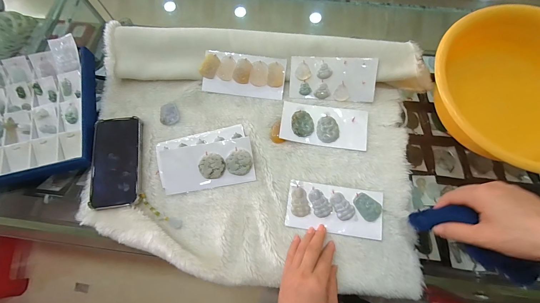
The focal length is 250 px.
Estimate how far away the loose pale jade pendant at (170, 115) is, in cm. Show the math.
Edge pixels: (170, 102), (170, 125)
Actual span ≈ 4.4 cm
Apparent span = 125 − 102 = 23 px
Depth = focal length × actual span / apparent span = 250 × 4.4 / 23 = 47.8 cm
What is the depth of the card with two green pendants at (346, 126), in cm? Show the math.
Edge pixels: (280, 120), (367, 131)
Actual span ≈ 15.8 cm
Apparent span = √((367 − 280)² + (131 − 120)²) = 88 px
Depth = focal length × actual span / apparent span = 250 × 15.8 / 88 = 44.9 cm
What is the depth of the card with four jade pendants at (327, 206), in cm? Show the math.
Edge pixels: (287, 203), (382, 217)
Actual span ≈ 16.0 cm
Apparent span = √((382 − 287)² + (217 − 203)²) = 96 px
Depth = focal length × actual span / apparent span = 250 × 16.0 / 96 = 41.7 cm
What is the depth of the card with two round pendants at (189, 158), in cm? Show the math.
Edge pixels: (160, 169), (252, 154)
Actual span ≈ 15.8 cm
Apparent span = √((252 − 160)² + (169 − 154)²) = 93 px
Depth = focal length × actual span / apparent span = 250 × 15.8 / 93 = 42.5 cm
